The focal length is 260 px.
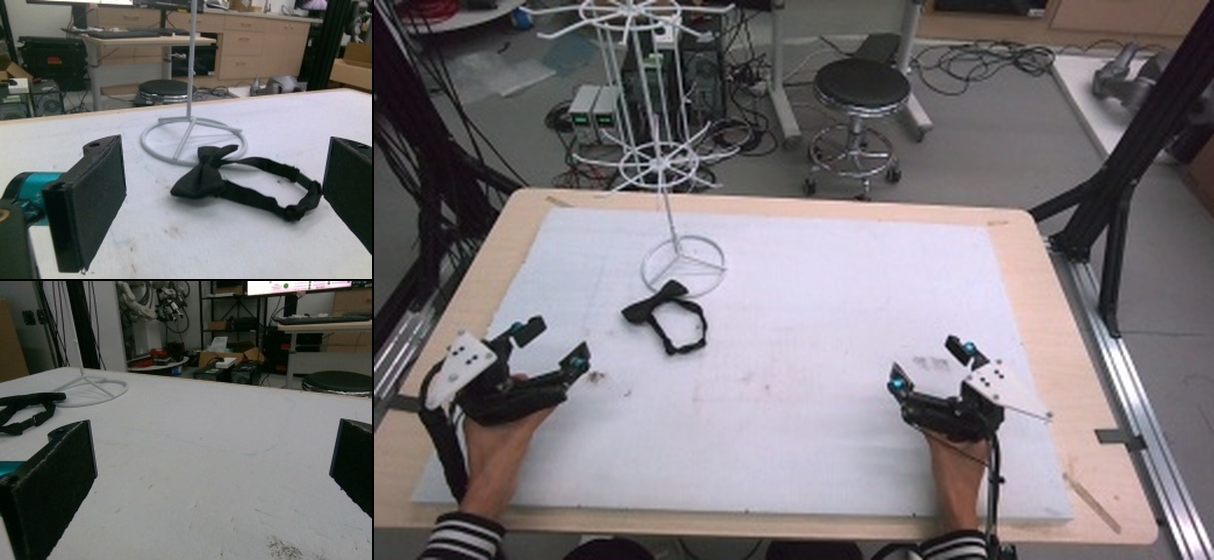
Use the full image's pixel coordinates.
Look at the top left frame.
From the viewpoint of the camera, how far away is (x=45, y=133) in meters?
0.347

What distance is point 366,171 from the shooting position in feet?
0.234

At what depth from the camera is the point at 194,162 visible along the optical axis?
291mm

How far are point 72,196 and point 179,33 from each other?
6.350 feet

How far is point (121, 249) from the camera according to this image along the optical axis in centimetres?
18.8

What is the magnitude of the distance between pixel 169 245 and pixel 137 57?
255.7 centimetres

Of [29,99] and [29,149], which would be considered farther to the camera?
[29,99]

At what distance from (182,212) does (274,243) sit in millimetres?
77

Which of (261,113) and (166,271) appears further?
(261,113)

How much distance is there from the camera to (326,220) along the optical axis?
0.221 meters

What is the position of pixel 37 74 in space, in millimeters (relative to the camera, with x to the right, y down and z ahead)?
(-1404, -616, 2524)

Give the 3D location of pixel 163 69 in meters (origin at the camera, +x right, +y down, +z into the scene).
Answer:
(-0.176, -0.562, 2.110)

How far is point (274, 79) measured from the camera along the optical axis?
114.44 inches

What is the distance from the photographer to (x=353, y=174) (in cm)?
7.8

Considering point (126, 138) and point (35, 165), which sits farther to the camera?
point (126, 138)

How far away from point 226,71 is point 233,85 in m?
0.198

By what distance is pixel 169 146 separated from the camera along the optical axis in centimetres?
33.3

